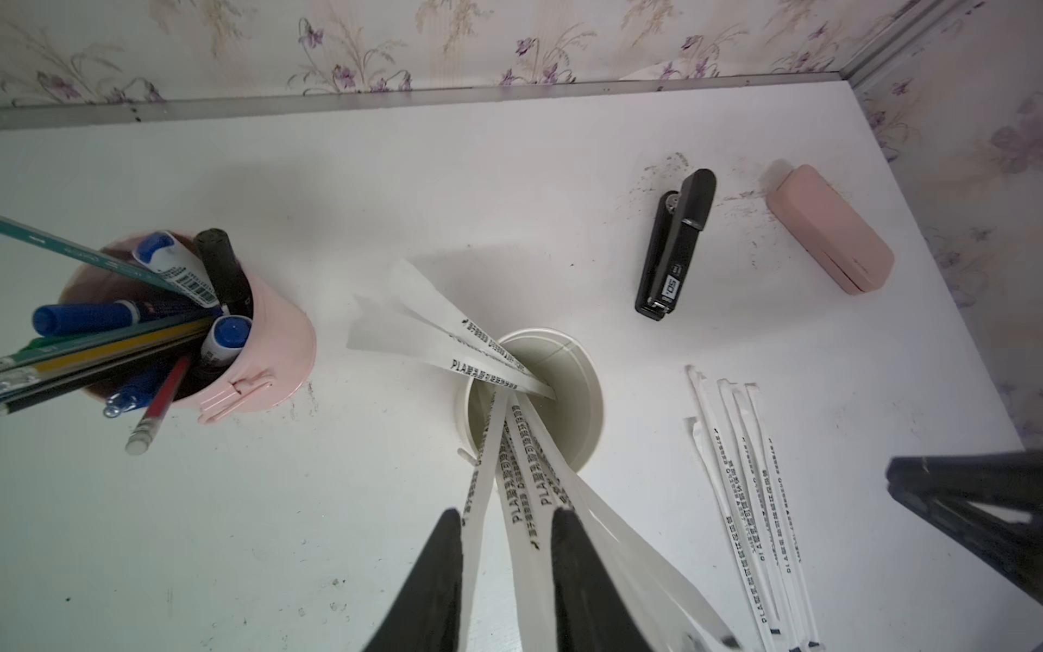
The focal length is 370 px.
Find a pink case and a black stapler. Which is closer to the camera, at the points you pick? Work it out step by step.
Pink case: pixel (820, 218), depth ≈ 44.4 cm
Black stapler: pixel (682, 211), depth ≈ 37.5 cm
Compare the depths: 37.5 < 44.4
Answer: black stapler
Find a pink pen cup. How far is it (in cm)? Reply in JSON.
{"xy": [269, 370], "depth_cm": 24.1}
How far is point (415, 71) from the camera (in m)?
0.403
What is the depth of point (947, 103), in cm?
52.4
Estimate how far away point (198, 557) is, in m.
0.267
